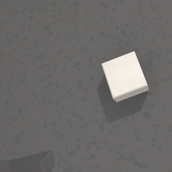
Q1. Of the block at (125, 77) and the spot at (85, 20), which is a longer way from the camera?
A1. The spot at (85, 20)

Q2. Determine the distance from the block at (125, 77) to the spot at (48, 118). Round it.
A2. 10 cm

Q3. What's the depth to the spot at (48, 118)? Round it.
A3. 25 cm

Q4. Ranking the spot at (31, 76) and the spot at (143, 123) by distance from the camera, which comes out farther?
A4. The spot at (31, 76)

